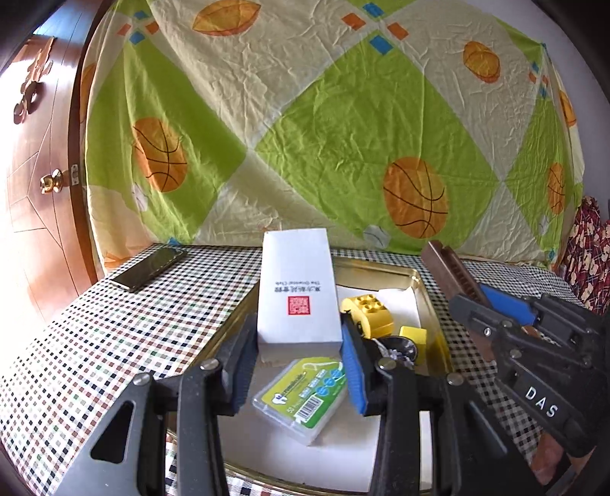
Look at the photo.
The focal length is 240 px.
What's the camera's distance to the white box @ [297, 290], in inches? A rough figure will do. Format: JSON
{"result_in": 5}

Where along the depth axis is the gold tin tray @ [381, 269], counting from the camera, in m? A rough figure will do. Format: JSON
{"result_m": 0.31}

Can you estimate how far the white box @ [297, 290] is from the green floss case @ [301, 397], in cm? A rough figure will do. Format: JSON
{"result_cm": 9}

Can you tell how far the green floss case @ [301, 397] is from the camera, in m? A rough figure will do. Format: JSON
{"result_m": 0.14}

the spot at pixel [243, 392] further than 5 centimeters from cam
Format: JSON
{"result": true}

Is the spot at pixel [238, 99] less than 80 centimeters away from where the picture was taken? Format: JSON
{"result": true}

